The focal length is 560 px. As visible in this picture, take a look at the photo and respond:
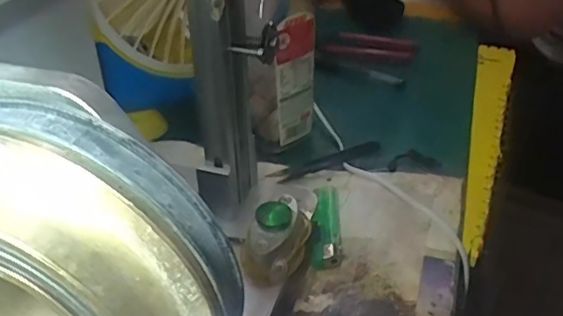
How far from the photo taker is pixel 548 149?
955 mm

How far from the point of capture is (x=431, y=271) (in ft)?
1.210

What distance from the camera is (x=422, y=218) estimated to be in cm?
39.6

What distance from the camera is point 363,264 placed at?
37.4cm

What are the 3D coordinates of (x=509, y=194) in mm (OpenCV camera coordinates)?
(432, 69, 1057)

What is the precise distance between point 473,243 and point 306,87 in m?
0.183

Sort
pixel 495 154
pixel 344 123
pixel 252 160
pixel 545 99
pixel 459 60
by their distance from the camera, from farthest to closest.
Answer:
pixel 545 99 → pixel 459 60 → pixel 344 123 → pixel 495 154 → pixel 252 160

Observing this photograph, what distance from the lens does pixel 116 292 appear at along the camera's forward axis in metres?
0.150

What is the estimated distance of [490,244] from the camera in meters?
1.137

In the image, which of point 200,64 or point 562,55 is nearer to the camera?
point 200,64

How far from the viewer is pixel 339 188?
44.1cm

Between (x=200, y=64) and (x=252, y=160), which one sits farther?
(x=252, y=160)

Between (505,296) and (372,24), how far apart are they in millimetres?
736

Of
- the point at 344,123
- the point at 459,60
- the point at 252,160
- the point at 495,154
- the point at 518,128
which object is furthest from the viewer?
the point at 518,128

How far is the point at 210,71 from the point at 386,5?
1.453 ft

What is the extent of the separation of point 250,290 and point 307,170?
149 mm

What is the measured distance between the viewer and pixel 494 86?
0.528 meters

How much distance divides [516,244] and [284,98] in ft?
2.752

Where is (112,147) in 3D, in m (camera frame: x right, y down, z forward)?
(-0.049, -0.003, 0.162)

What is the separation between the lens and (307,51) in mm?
450

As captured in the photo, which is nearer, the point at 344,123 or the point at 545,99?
the point at 344,123

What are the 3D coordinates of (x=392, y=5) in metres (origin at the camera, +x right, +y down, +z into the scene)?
(0.141, -0.193, 0.709)

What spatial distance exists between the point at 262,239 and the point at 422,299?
0.357 ft
